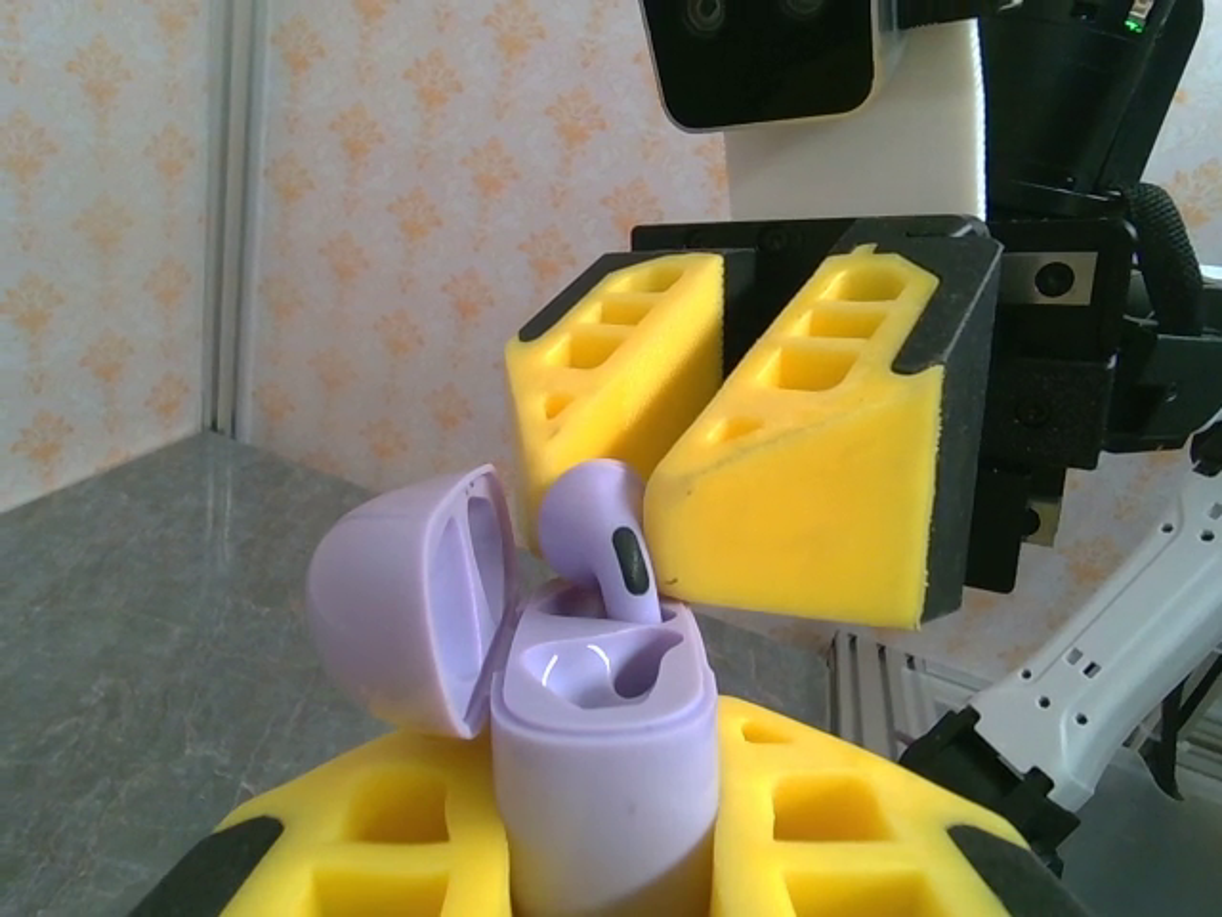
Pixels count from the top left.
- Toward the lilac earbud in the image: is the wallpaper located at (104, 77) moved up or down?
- down
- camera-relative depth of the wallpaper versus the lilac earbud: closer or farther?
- farther
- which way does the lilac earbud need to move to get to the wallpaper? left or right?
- left
